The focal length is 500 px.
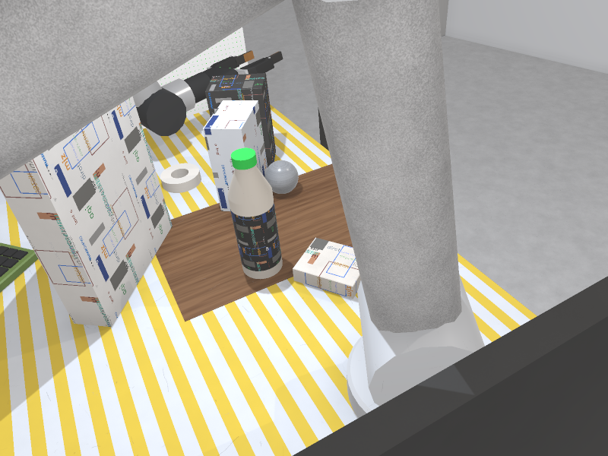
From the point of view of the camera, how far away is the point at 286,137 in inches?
39.69

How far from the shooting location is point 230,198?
0.619 m

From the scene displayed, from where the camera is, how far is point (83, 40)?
0.786 ft

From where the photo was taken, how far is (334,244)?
697 millimetres

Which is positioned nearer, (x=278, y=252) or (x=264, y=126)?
(x=278, y=252)

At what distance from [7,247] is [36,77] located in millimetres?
620

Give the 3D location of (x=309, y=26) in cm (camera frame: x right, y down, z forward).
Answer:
(0.3, -11.3, 27.9)

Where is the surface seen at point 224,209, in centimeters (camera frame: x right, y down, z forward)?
(-13.1, -3.1, 81.8)

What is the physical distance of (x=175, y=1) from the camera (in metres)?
0.237

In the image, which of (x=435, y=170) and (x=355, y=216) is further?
(x=355, y=216)

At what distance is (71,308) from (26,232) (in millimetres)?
124

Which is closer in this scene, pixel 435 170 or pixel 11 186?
pixel 435 170

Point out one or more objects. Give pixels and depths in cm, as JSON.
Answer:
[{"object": "box", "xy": [93, 213], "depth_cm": 58.8}, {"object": "bottle", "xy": [254, 216], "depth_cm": 62.1}]

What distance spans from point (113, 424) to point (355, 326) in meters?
0.293

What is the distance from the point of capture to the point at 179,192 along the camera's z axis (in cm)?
87.6

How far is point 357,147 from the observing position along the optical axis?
31.3cm

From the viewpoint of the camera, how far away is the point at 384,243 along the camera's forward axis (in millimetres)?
360

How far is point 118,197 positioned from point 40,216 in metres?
0.119
